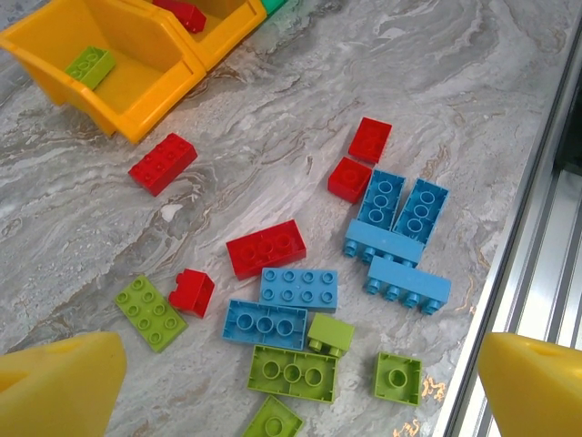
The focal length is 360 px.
Is the closest approach of the TCP's axis to the legos within 5 centimetres? Return a boolean.
False

